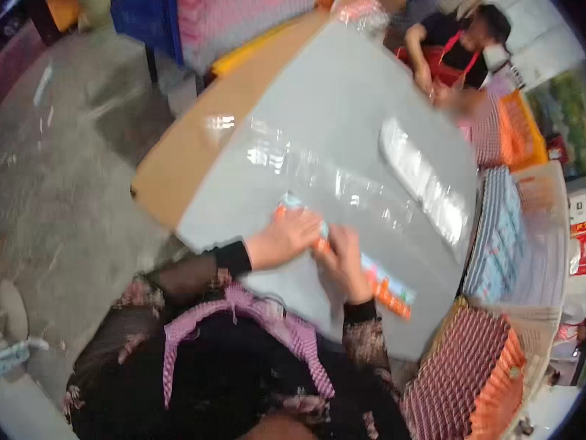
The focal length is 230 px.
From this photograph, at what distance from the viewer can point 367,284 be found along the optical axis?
424mm

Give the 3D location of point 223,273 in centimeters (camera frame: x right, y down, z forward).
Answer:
(-11.8, 9.2, 36.7)

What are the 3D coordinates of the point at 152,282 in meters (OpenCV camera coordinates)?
(-0.218, 0.099, 0.295)

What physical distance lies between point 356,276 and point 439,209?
0.426m

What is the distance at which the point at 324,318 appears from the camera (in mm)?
487

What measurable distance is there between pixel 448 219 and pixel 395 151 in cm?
29.0

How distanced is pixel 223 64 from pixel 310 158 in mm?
356

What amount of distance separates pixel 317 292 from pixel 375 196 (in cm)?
27.6

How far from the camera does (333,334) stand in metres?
0.488

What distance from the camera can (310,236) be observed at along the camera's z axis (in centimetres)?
41.6

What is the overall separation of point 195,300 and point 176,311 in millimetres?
38

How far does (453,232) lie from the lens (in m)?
0.606

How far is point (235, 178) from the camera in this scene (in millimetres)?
441

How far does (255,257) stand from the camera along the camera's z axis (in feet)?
1.272

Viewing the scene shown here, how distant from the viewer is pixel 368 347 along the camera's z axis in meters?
0.366

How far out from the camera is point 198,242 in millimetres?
389

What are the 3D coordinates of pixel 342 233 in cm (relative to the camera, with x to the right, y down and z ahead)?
(10.0, 2.7, 45.3)
